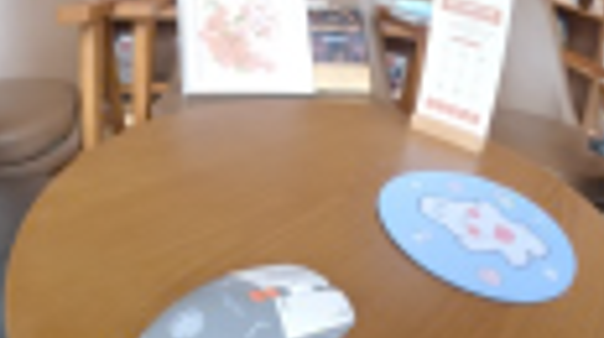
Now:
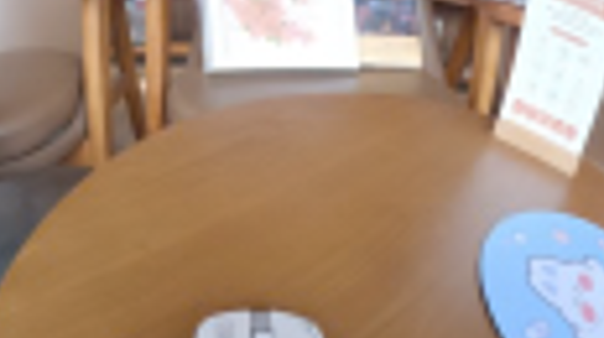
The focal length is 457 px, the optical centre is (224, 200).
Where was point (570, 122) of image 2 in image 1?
[473, 110]
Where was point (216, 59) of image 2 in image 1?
[192, 84]
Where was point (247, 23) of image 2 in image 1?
[218, 55]
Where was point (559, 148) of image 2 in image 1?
[466, 131]
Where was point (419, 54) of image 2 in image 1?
[367, 80]
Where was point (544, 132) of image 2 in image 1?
[452, 121]
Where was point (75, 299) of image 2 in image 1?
[88, 209]
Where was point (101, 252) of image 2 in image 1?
[105, 186]
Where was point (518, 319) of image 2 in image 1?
[406, 227]
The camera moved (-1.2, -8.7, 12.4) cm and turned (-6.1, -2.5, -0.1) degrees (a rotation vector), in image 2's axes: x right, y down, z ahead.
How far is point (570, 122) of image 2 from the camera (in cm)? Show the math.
Match in image 1: (473, 110)
Lens distortion: too large to triangulate
Estimated depth ≈ 35.7 cm
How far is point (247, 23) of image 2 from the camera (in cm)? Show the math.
Match in image 1: (218, 55)
Lens distortion: too large to triangulate
Estimated depth ≈ 73.5 cm
